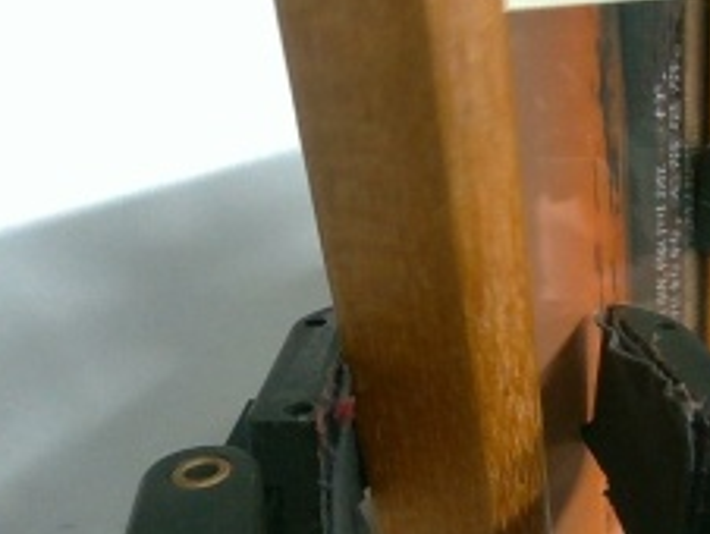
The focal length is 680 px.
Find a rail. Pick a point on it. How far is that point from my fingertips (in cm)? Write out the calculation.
Where the fingertips would meet: at (479, 385), depth ~ 11.4 cm
Rail: at (431, 277), depth ~ 7.3 cm
Forward = object depth - fingertip depth = 7.3 - 11.4 = -4.1 cm
Right of the fingertips ~ -0.8 cm
Down from the fingertips ~ -1.4 cm
Total distance = sqrt(forward**2 + right**2 + down**2) = sqrt((-4.1)**2 + (-0.8)**2 + (-1.4)**2) = 4.4 cm
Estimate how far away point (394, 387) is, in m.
0.080
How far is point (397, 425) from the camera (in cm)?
8.2
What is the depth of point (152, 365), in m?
0.161
